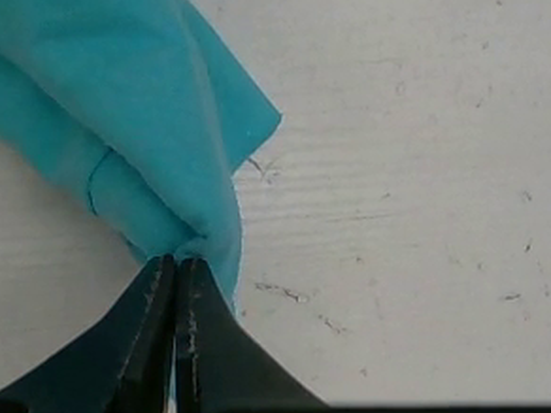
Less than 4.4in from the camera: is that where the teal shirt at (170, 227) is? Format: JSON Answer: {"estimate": false}
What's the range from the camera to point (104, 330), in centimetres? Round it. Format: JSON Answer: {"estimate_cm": 10}
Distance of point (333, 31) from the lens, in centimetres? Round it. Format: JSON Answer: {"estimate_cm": 22}
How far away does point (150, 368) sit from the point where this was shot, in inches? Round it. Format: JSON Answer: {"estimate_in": 4}
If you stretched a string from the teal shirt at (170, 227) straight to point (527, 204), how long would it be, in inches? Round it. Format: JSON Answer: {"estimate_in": 5}
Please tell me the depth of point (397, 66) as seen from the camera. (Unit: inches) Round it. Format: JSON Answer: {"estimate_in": 9}
